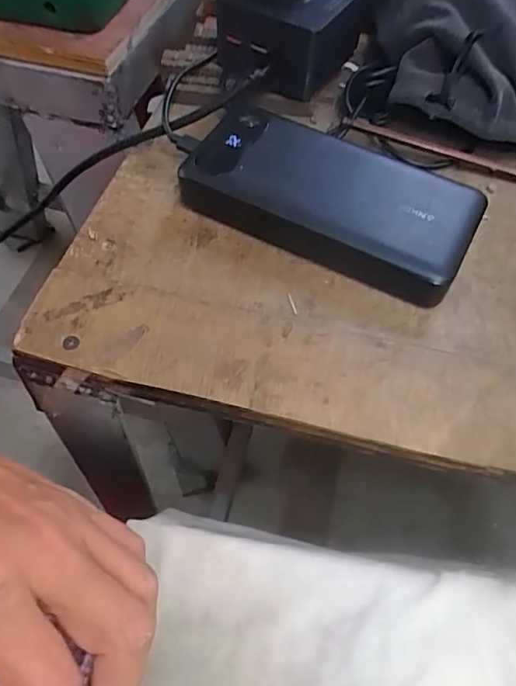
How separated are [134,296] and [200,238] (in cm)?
5.0

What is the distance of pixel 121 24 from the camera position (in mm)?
484

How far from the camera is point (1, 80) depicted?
48.3 centimetres

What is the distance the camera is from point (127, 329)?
263mm

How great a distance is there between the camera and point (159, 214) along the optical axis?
30.7cm

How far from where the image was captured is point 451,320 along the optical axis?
10.70 inches

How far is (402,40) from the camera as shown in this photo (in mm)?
338

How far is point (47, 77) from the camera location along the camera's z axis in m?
0.467

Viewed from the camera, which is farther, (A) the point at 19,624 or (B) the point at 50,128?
(B) the point at 50,128

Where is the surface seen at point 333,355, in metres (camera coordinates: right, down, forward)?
(0.036, 0.006, 0.260)

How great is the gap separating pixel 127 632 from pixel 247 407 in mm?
102

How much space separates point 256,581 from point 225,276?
0.147 meters

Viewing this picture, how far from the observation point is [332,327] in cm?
26.9

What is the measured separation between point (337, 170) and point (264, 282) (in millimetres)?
70

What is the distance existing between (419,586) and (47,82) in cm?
48.0

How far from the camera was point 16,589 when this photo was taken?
0.540 ft

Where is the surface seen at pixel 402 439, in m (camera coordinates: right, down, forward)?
(0.063, 0.042, 0.235)

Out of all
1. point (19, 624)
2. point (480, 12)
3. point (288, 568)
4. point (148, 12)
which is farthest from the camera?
point (148, 12)

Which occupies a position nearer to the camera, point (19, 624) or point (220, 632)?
point (19, 624)

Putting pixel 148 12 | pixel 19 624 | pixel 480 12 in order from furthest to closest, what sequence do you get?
pixel 148 12 → pixel 480 12 → pixel 19 624

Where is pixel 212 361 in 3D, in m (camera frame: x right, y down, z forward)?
(-0.021, 0.009, 0.256)

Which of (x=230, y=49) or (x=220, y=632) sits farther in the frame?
(x=230, y=49)

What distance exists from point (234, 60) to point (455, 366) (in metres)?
0.241
